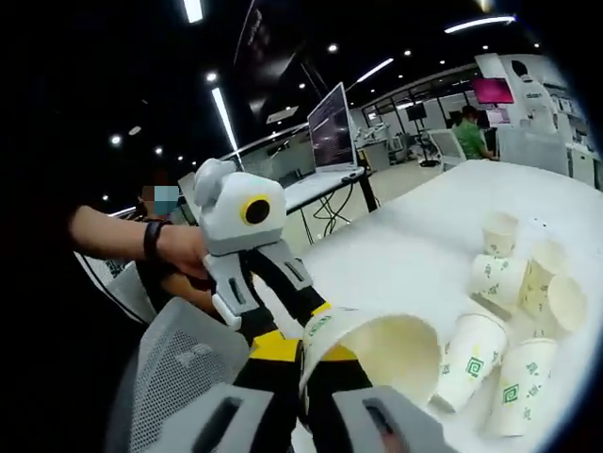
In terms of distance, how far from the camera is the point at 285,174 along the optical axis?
533.1cm

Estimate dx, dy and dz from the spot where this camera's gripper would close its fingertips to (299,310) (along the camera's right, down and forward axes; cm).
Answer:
(-1.5, 0.9, 4.5)

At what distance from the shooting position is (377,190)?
3089 mm

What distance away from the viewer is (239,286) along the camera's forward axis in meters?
0.16

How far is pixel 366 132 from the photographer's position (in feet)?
14.10

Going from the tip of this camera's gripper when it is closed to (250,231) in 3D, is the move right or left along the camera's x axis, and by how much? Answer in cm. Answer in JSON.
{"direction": "left", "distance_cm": 5.8}

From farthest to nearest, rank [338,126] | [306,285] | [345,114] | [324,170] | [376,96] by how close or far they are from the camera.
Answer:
[376,96]
[324,170]
[338,126]
[345,114]
[306,285]

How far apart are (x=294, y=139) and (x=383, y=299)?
5568 millimetres

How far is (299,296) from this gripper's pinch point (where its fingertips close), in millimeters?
46

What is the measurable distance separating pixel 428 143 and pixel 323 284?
4.85 m

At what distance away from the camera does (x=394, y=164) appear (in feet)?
14.54

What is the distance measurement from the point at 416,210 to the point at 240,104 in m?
4.07

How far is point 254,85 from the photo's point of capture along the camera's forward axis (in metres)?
2.73

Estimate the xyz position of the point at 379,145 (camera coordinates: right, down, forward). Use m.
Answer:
(1.794, -2.209, 4.029)

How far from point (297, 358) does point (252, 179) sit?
0.450 feet

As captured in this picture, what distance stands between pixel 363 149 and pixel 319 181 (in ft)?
13.45

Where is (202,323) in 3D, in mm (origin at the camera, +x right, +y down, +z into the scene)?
(-151, 125, 248)

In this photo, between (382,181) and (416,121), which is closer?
(382,181)

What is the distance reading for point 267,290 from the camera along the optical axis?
1.469 ft

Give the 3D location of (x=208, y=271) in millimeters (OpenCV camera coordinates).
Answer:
(-84, 28, 161)

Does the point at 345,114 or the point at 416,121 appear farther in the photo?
the point at 416,121

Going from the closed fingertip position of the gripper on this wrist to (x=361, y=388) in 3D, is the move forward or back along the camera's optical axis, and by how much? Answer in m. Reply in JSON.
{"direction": "back", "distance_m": 0.072}

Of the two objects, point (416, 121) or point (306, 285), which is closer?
point (306, 285)

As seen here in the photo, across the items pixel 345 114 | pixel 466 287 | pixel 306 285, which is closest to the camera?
pixel 306 285

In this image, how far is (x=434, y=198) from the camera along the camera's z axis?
0.52 metres

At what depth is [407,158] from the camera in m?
4.25

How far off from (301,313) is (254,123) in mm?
5033
